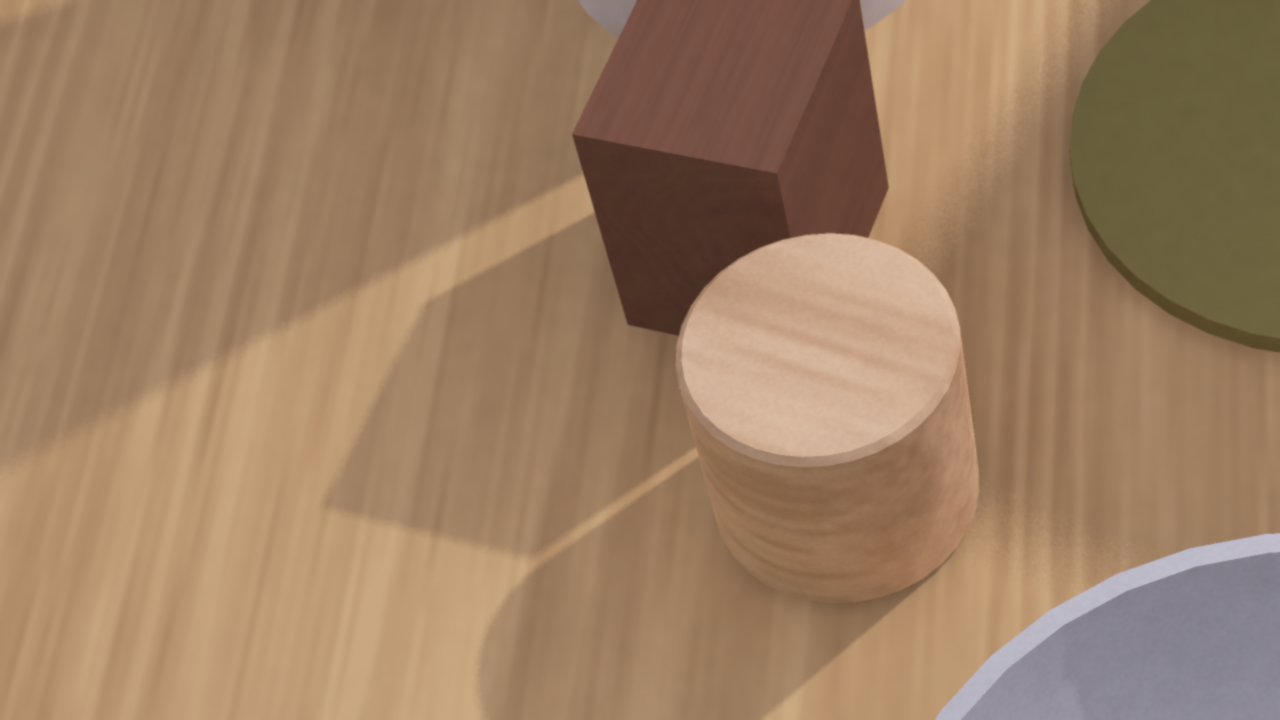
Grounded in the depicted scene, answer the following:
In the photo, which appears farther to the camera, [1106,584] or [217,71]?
[217,71]

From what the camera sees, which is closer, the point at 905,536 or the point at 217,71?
the point at 905,536

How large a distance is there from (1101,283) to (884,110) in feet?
0.179

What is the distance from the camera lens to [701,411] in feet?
1.370

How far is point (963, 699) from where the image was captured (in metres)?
0.383

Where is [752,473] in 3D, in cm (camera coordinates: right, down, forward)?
(1.7, 1.7, 41.6)

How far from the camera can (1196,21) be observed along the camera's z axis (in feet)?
1.619

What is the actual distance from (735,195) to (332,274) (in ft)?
0.304

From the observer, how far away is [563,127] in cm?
50.9

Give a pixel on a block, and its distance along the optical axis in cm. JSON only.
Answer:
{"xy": [727, 141], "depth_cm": 43.4}

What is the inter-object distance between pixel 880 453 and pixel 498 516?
7.9 cm

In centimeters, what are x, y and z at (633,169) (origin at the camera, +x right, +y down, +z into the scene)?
(-0.1, -3.0, 44.2)

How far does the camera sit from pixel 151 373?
492 millimetres

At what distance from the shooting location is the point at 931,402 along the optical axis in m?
0.412

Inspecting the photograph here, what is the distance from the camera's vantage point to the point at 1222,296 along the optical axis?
45.9 centimetres

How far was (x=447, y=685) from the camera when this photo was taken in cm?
44.6

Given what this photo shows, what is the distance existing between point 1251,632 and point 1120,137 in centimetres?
11.4

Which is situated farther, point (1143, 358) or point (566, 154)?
point (566, 154)
